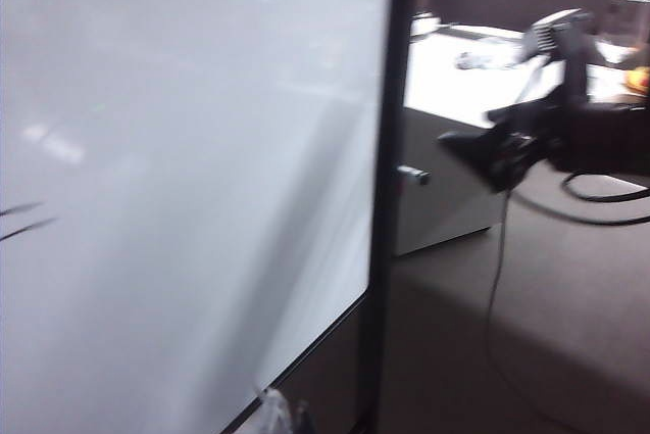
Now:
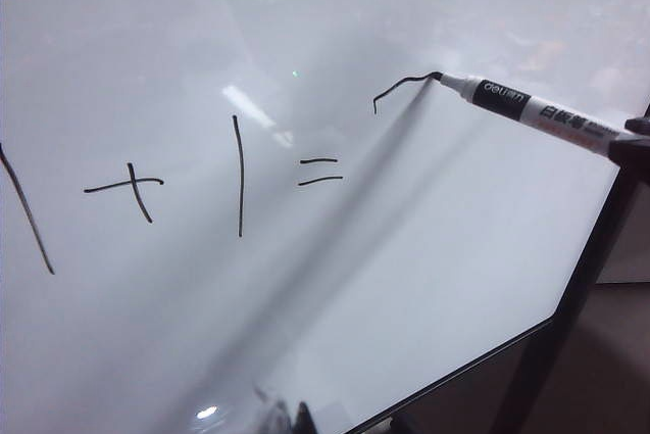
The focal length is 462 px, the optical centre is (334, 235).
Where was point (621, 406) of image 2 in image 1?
[472, 346]
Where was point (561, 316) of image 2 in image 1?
[375, 286]
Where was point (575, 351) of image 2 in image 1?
[426, 310]
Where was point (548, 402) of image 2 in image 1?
[414, 363]
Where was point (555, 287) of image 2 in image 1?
[358, 263]
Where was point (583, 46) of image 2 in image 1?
[285, 50]
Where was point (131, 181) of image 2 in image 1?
out of view
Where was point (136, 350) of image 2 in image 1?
out of view
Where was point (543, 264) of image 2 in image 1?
[336, 247]
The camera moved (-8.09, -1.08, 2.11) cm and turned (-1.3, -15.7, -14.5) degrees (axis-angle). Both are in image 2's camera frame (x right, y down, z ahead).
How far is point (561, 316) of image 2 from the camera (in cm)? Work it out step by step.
Match in image 1: (375, 286)
Lens distortion: small
Corrected for the turn = (375, 286) rotated by (1.3, 15.7, 14.5) degrees = (493, 304)
Disparity in x = 493 − 561 = -68 px
Pixels from centre = 493 − 334 = 159 px
Depth = (focal length × move right − pixels from centre × move ahead) ÷ disparity = (462 × (-8.09) − 159 × 2.11) ÷ (-68) = (-3737.58 − 335.49) ÷ (-68) = -4073.07 ÷ (-68) = 59.9 cm
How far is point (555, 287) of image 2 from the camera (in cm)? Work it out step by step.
Match in image 1: (358, 263)
Lens distortion: small
Corrected for the turn = (358, 263) rotated by (1.3, 15.7, 14.5) degrees = (482, 276)
Disparity in x = 482 − 555 = -73 px
Pixels from centre = 482 − 334 = 148 px
Depth = (focal length × move right − pixels from centre × move ahead) ÷ disparity = (462 × (-8.09) − 148 × 2.11) ÷ (-73) = (-3737.58 − 312.28) ÷ (-73) = -4049.86 ÷ (-73) = 55.5 cm
